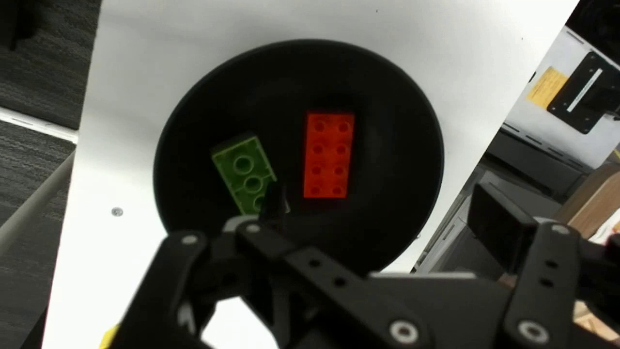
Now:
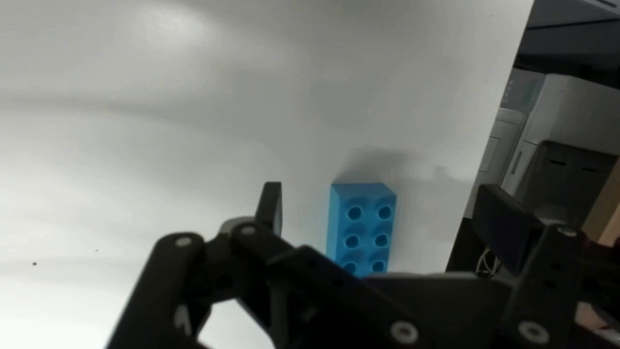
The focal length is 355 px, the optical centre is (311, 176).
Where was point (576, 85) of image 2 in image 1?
[504, 185]
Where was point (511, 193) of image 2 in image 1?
[438, 254]
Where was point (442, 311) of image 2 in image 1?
on the gripper
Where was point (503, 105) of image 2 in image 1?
hidden
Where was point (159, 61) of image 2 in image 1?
hidden
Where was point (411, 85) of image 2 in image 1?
hidden
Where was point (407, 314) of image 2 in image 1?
on the gripper
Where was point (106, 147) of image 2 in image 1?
hidden
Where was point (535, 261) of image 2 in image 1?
on the gripper
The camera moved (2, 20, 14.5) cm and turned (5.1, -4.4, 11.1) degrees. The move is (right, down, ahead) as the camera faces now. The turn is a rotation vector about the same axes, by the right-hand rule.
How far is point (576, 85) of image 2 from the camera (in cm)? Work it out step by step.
Match in image 1: (504, 185)
Lens distortion: small
Without the rotation = (504, 185) rotated by (-5.1, 4.4, -11.1) degrees = (542, 176)
Disparity in y = 176 - 85 = 91 px
Pixels from centre = 176 - 176 = 0 px
Depth = (focal length * move down - pixels from centre * move ahead) / disparity = (355 * 20 - 0 * 14.5) / 91 = (7100 - 0) / 91 = 7100 / 91 = 78.0 cm
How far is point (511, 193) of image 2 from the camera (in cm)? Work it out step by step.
Match in image 1: (438, 254)
Lens distortion: small
Without the rotation = (438, 254) rotated by (-5.1, 4.4, -11.1) degrees = (489, 261)
Disparity in y = 261 - 193 = 68 px
Pixels from centre = 261 - 176 = 85 px
Depth = (focal length * move down - pixels from centre * move ahead) / disparity = (355 * 20 - 85 * 14.5) / 68 = (7100 - 1232.5) / 68 = 5867.5 / 68 = 86.3 cm
